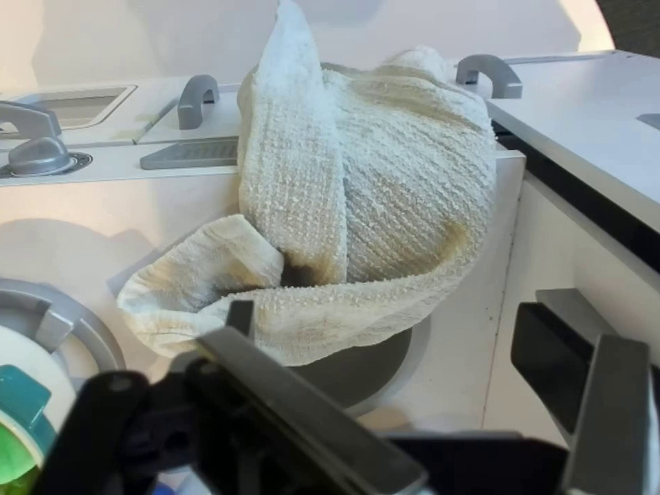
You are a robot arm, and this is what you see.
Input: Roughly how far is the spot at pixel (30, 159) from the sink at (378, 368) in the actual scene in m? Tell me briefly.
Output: Approximately 0.258 meters.
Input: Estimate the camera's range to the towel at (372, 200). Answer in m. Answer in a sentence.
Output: It's about 0.269 meters away.
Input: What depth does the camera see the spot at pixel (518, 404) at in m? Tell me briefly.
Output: 0.327 meters, roughly.
